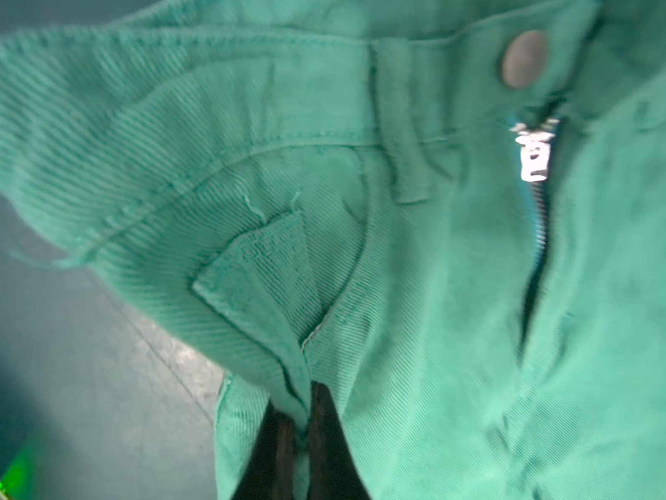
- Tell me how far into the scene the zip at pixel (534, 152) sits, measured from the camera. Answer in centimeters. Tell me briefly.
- The camera sees the zip at pixel (534, 152) at a depth of 11.6cm.
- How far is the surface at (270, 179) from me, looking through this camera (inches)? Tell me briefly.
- From where the picture was taken, the surface at (270, 179) is about 3.5in away.
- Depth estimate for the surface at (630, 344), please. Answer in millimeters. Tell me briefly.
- Seen from the camera, the surface at (630, 344) lies at a depth of 155mm.
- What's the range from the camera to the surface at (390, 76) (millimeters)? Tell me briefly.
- In camera coordinates, the surface at (390, 76) has a depth of 91mm.
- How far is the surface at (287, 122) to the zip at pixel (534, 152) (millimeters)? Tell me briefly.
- As the crow flies, the surface at (287, 122) to the zip at pixel (534, 152) is 95mm.
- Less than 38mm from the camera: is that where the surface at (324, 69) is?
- nope
